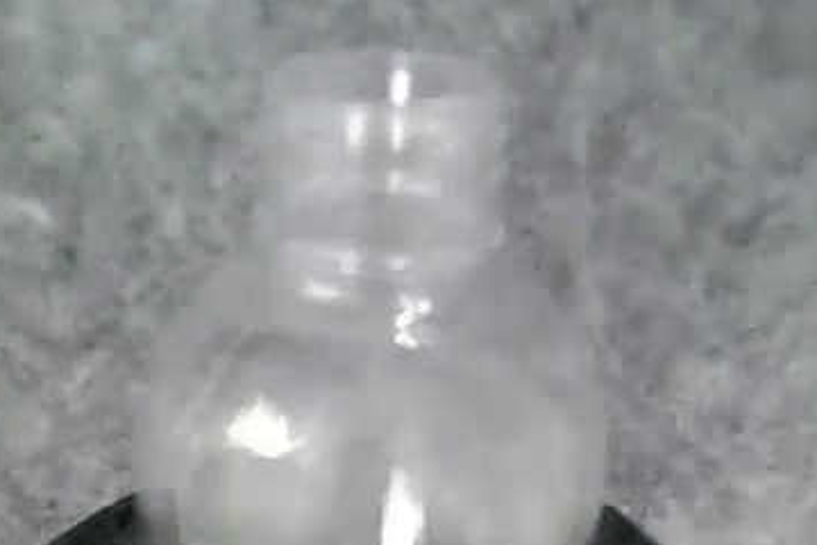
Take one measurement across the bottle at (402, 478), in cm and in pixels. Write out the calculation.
Physical span: about 6.3 cm
Endpoints: (141, 478), (602, 478)
Span in pixels = 602 - 141 = 461 px
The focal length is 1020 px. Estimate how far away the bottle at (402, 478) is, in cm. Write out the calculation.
Distance = focal length * physical span / span in pixels = 1020 * 6.3 / 461 = 13.9 cm
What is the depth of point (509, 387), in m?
0.13
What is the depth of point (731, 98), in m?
0.12
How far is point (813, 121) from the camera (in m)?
0.13
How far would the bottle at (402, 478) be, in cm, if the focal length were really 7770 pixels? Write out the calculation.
Distance = focal length * physical span / span in pixels = 7770 * 6.3 / 461 = 106.2 cm
